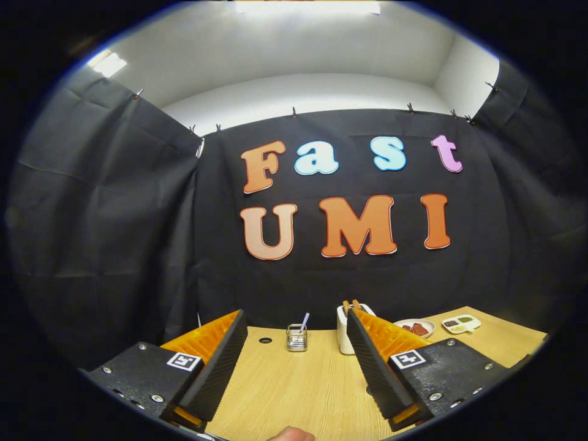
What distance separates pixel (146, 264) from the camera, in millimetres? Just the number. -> 675
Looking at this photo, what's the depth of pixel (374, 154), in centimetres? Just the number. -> 94.8
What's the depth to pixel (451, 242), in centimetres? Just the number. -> 75.8
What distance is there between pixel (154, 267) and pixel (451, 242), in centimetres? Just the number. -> 140.5
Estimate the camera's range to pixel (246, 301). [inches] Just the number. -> 36.3
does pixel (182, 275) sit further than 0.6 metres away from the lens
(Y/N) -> Y
